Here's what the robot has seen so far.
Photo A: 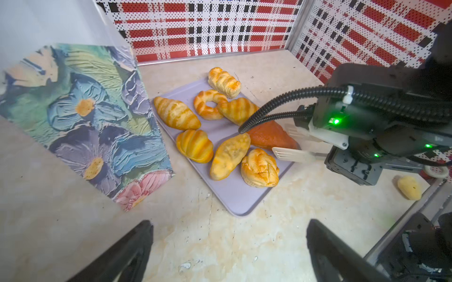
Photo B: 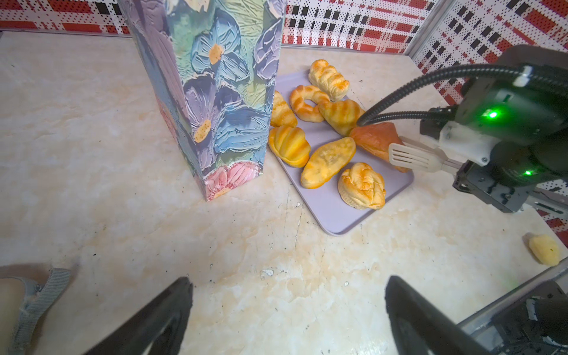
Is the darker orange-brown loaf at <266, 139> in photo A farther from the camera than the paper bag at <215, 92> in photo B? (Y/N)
Y

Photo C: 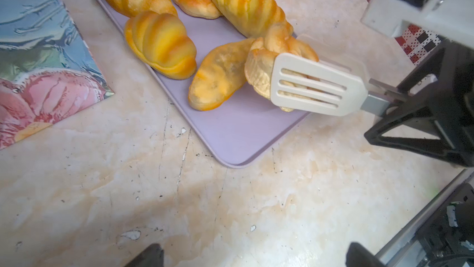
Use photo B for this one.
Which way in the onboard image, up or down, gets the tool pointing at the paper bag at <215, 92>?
up

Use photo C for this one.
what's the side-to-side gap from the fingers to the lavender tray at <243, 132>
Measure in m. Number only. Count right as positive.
-0.011

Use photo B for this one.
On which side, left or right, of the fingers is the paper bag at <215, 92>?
left

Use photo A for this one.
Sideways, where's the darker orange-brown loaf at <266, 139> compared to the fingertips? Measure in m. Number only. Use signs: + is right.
0.100

